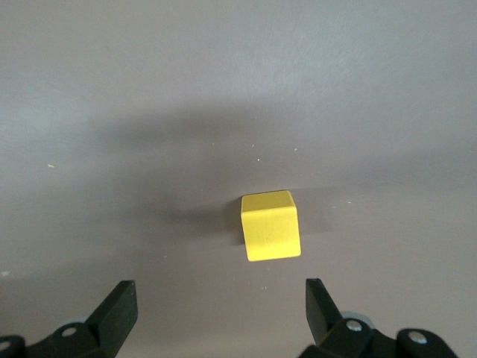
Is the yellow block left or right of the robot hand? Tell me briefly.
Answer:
Right, judging by the image.
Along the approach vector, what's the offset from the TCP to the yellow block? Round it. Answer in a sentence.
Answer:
It's 9 centimetres.
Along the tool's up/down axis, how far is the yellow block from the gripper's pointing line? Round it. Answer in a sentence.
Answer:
Offset is 2 centimetres up.
